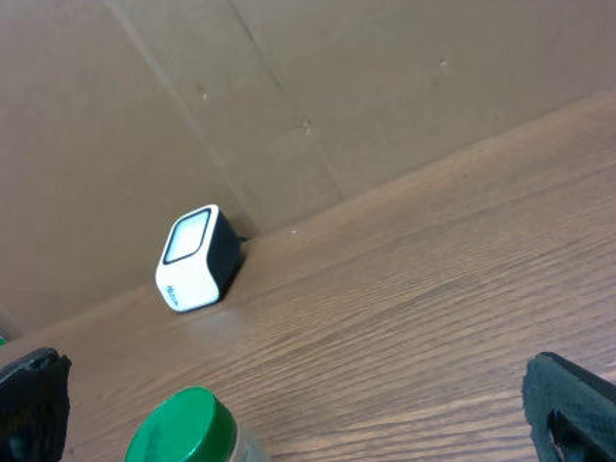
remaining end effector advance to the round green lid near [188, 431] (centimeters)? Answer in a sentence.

For the fingertips to be even with the round green lid near [188, 431], the arm must advance 11.8 cm.

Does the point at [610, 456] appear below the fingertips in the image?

Yes.

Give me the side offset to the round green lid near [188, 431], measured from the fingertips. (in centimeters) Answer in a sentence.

Measured left/right from the fingertips, the round green lid near [188, 431] sits 7.2 cm to the left.

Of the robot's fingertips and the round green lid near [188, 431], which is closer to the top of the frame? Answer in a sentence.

The robot's fingertips are closer to the top edge than the round green lid near [188, 431].

